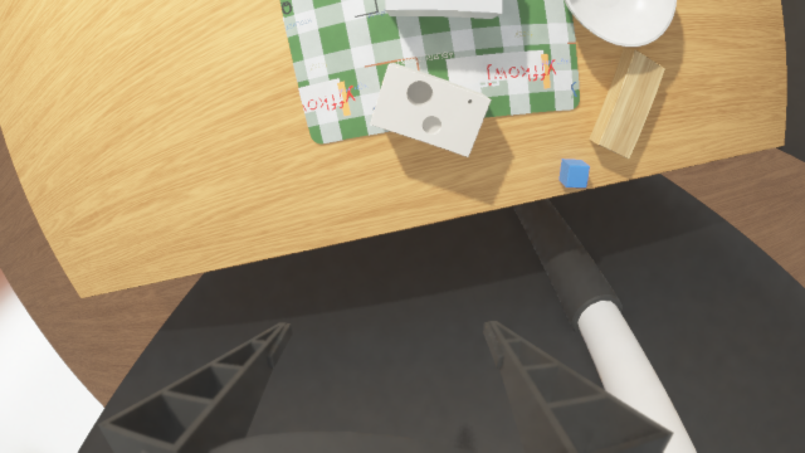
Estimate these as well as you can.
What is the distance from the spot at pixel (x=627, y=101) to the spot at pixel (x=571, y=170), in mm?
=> 109 millimeters
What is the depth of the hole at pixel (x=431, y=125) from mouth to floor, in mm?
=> 9 millimeters
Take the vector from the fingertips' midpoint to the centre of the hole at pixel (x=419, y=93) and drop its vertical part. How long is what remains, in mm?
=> 77 millimeters
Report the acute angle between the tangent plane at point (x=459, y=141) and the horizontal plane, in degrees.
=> 0°
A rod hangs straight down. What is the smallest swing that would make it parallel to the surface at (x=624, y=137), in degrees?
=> 90°
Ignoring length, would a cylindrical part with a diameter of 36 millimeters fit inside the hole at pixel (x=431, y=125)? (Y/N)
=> N
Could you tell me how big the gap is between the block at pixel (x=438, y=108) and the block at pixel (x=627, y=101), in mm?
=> 147 millimeters
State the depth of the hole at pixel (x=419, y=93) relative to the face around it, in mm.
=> 25 millimeters
